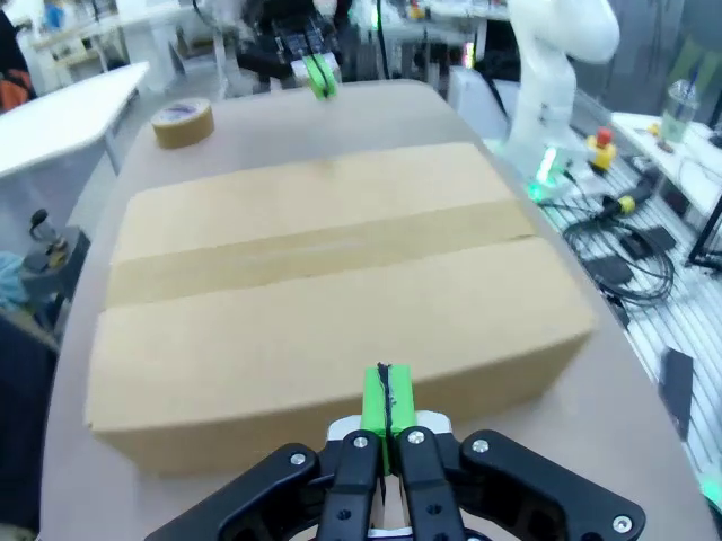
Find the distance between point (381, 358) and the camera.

9.5 inches

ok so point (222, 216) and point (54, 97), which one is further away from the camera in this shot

point (54, 97)

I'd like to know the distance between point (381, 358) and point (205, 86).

144.1 inches

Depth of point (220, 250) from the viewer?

12.0 inches

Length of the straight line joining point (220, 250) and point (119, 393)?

5.3 inches

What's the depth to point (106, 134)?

34.2 inches

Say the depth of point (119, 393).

8.7 inches

